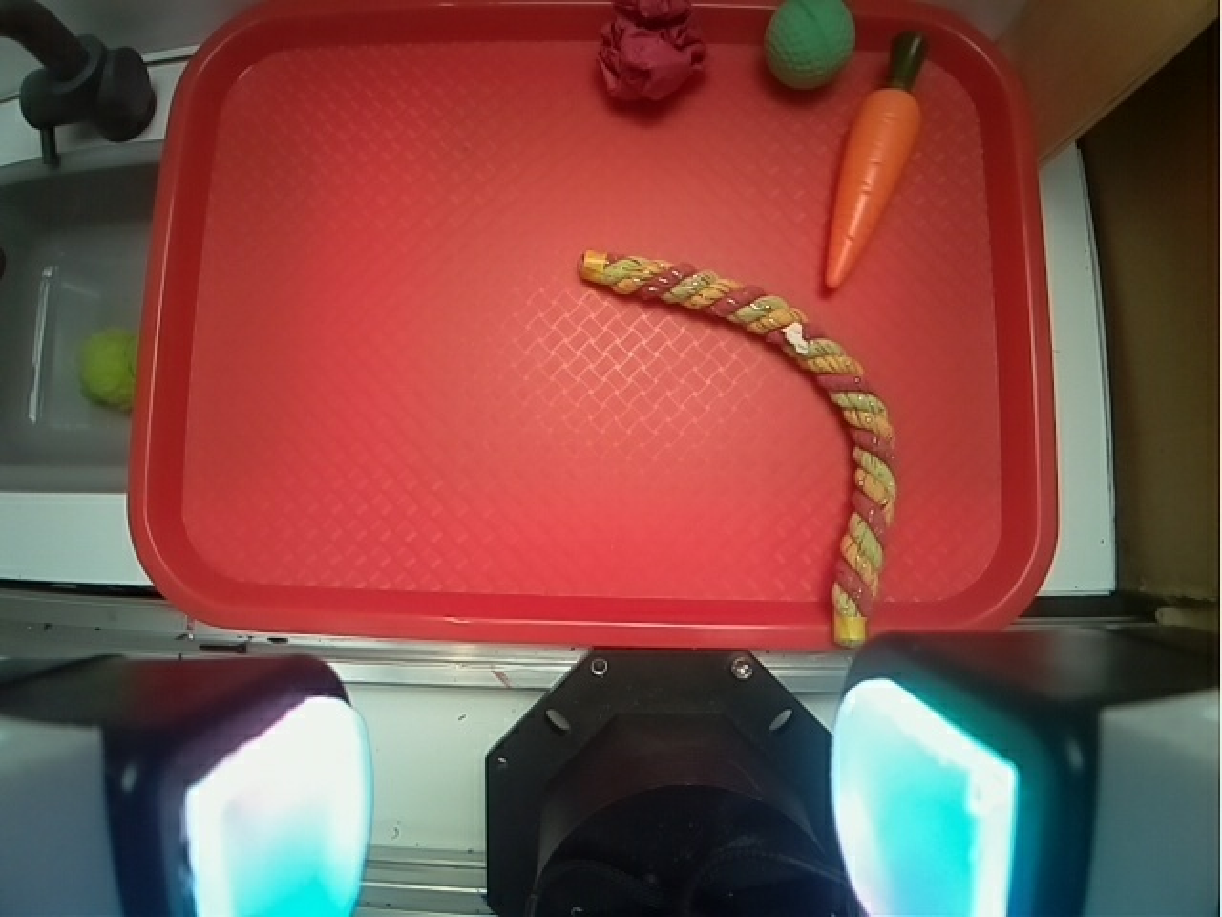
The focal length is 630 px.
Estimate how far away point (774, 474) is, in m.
0.279
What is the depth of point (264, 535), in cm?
28.7
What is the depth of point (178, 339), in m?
0.289
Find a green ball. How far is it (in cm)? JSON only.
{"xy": [810, 41], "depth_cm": 26.4}
